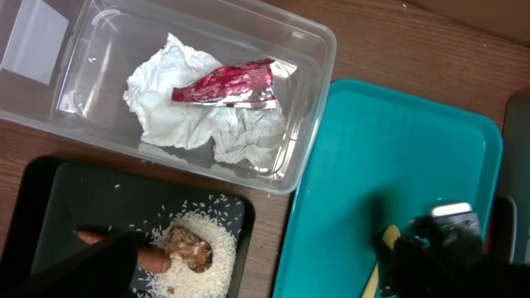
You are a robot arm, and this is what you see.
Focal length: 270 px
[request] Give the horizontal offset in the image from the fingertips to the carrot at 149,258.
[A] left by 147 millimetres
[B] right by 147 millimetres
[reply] A
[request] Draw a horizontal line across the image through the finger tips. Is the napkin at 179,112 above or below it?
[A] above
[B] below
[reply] A
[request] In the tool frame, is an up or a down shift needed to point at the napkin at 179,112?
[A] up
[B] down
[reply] B
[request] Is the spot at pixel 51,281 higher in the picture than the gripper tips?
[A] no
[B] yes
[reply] A
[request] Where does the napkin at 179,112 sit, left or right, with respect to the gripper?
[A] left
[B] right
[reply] A
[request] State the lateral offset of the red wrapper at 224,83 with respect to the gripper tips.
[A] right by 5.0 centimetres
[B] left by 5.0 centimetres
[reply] B
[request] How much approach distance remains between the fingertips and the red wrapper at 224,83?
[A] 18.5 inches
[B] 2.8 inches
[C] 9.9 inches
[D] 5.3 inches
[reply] C
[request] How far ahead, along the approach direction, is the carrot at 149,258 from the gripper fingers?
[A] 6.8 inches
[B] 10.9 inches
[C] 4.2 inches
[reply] A
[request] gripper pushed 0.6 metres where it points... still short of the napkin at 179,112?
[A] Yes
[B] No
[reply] B
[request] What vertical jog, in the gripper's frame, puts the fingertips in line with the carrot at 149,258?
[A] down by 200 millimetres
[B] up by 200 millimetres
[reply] A
